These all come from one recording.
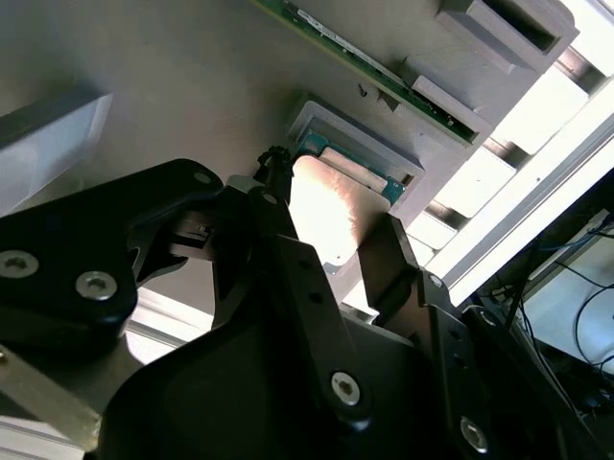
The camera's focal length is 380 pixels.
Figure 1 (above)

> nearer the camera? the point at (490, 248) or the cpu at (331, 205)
The cpu at (331, 205)
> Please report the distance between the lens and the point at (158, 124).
15.8cm
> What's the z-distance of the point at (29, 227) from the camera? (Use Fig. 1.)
7.3cm
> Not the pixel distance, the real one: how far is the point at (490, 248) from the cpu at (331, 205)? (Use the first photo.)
10.1cm
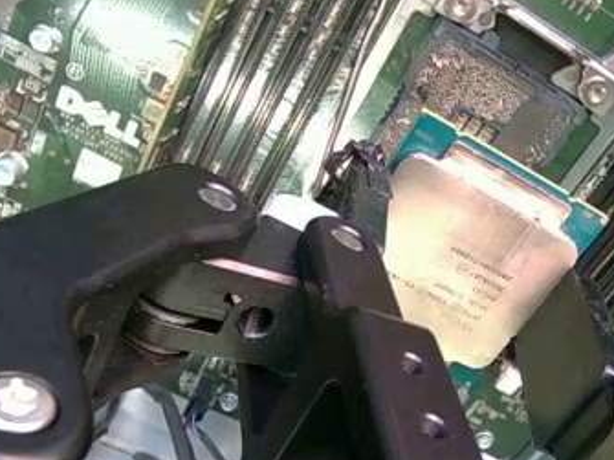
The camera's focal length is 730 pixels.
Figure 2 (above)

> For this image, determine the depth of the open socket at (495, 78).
21.1cm
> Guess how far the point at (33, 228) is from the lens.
9.2cm
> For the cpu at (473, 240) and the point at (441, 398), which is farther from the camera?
The cpu at (473, 240)
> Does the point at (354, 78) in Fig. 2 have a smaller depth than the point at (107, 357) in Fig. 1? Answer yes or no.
No
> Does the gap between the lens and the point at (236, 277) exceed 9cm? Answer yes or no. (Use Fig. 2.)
Yes
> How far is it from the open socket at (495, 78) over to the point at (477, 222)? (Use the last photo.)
7.6cm
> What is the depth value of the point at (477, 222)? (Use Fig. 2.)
15.0cm
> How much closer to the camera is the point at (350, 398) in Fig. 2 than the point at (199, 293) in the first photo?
12.5cm
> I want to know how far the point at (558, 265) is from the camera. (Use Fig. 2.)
15.1cm
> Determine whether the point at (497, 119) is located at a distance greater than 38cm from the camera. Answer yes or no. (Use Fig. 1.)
No
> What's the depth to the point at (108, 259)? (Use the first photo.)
7.4cm
